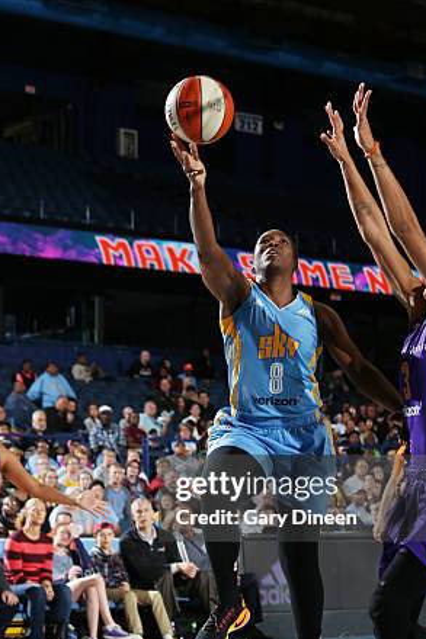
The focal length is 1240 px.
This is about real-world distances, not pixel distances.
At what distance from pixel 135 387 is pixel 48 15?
7.81 metres

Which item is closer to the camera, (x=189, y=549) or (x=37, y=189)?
(x=189, y=549)

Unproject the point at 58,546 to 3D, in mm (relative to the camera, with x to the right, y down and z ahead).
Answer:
(-1615, 2384, 12988)

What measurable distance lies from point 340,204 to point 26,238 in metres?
9.28

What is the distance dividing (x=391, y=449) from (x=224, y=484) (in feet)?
48.7

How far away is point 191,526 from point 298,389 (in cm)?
848

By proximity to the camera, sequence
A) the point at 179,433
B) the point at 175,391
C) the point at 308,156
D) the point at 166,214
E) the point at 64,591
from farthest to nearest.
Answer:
the point at 308,156 > the point at 166,214 > the point at 175,391 > the point at 179,433 > the point at 64,591

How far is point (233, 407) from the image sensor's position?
6.03 metres

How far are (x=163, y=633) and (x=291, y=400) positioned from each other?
7.75 meters

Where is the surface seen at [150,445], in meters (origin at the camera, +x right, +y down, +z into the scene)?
(-0.90, 1.81, 17.89)

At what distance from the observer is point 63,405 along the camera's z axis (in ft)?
60.4

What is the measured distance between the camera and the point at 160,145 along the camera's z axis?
2999cm

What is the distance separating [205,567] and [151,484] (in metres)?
1.97

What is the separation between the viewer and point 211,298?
29664mm

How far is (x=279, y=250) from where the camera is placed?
5.98 m

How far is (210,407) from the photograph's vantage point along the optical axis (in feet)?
71.9

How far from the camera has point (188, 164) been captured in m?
5.77

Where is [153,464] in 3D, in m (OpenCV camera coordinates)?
(-0.86, 2.10, 18.00)

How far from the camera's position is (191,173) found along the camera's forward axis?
5.78 meters

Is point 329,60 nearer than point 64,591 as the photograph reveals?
No

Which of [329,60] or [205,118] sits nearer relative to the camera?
[205,118]

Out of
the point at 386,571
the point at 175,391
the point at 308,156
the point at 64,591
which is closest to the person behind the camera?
the point at 386,571

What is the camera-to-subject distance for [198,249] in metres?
5.70
